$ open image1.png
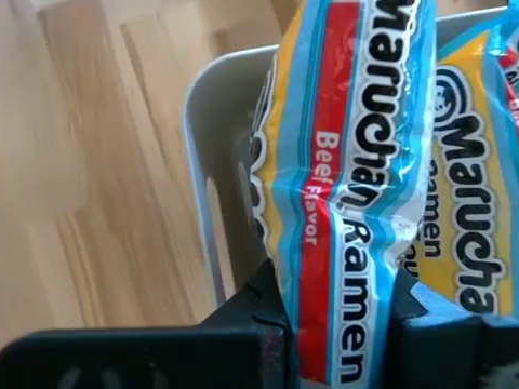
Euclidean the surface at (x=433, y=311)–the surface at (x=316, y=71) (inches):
2
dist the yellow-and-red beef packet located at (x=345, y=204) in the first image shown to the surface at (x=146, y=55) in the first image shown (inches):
8
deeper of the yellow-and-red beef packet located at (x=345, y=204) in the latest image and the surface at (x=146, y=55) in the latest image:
surface at (x=146, y=55) in the latest image
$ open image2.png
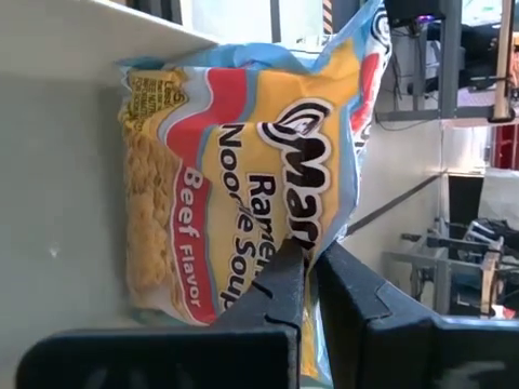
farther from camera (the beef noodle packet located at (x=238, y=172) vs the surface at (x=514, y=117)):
surface at (x=514, y=117)
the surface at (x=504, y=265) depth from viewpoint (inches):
113
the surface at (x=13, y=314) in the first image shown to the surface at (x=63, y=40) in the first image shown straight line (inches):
6
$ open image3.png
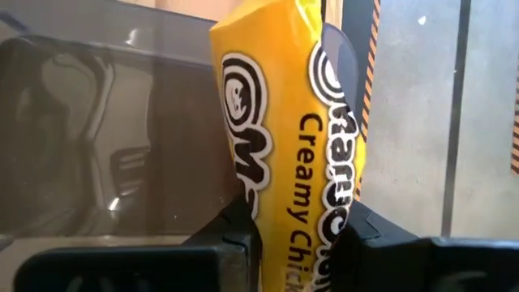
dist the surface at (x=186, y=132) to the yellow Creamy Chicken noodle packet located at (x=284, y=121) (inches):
5
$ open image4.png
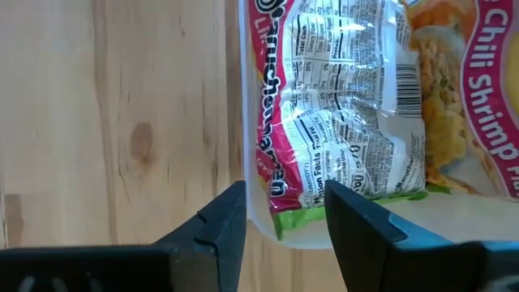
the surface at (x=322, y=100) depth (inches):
5
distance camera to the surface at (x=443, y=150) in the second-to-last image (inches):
54
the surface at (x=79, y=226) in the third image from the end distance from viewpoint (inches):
7
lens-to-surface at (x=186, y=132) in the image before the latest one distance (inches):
7
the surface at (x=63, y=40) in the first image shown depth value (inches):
9
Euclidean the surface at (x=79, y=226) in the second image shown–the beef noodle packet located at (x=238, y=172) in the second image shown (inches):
4
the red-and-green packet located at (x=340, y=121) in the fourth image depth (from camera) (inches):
5
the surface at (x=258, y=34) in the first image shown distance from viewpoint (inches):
8
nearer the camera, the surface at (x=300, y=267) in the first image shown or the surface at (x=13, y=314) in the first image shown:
surface at (x=300, y=267) in the first image shown
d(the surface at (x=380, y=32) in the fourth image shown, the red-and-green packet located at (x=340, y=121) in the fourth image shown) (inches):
2
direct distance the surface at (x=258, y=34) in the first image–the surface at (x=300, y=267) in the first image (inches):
7
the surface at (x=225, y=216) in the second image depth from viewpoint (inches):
5
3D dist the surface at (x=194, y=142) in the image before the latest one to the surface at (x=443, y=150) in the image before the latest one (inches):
61
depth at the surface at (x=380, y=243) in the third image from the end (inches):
115
